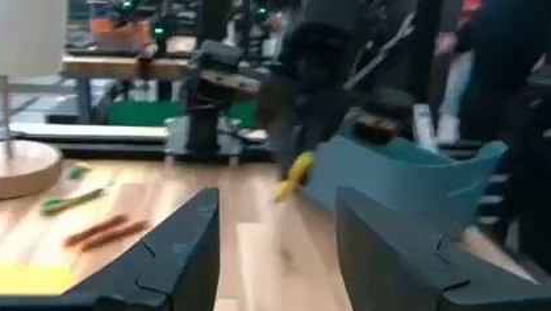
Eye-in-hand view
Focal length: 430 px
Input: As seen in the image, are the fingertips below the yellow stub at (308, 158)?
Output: yes
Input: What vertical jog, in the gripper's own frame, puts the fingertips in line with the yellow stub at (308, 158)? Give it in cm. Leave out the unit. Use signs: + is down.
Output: 6.9
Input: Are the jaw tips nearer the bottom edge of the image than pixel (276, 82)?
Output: yes
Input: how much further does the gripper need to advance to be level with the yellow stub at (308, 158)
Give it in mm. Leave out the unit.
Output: 194
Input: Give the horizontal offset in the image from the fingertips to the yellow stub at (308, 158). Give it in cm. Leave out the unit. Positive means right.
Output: 3.8
